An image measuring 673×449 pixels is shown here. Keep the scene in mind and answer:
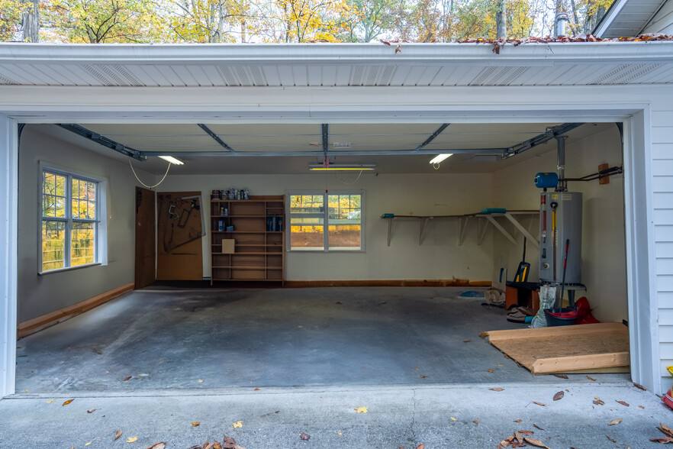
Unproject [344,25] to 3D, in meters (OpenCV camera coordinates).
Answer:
(0.23, -5.81, 10.50)

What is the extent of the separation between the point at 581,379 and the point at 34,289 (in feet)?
19.7

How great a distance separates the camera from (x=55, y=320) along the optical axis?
4.76 metres

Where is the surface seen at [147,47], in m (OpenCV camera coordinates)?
(-1.14, -1.06, 2.17)

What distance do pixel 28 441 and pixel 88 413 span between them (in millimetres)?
344

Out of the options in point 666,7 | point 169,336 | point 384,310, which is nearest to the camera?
point 666,7

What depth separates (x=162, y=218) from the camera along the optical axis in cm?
795

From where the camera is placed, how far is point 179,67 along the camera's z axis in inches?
91.7

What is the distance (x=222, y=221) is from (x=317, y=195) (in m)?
2.16

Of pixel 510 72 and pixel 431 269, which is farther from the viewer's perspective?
pixel 431 269

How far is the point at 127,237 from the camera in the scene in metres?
6.68

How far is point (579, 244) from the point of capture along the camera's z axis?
4.42 m

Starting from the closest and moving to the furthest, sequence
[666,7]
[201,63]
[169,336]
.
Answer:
[201,63]
[666,7]
[169,336]

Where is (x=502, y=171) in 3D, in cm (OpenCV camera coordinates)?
(335, -107, 725)

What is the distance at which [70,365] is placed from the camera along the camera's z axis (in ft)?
11.1

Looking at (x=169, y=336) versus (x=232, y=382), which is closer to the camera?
(x=232, y=382)

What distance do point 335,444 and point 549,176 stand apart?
4.00 meters

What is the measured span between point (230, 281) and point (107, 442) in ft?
19.4

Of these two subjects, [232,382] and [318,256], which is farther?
[318,256]

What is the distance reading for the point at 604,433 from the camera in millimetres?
2203

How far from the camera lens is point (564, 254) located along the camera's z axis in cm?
438

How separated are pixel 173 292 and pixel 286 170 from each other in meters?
3.19

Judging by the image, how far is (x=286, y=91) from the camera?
8.79ft
